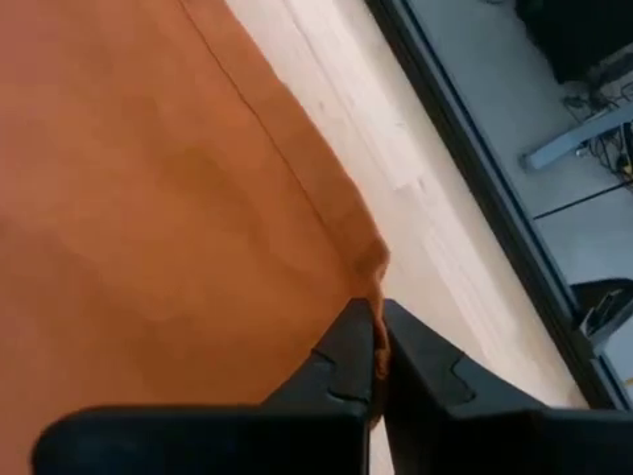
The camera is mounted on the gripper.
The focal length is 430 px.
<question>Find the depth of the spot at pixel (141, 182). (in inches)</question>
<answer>approx. 6.9 inches</answer>
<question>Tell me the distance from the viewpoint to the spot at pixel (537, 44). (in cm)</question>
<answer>approx. 195.6 centimeters</answer>
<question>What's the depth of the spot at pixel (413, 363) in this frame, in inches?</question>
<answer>approx. 2.8 inches</answer>
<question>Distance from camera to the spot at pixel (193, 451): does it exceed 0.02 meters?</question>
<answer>yes</answer>
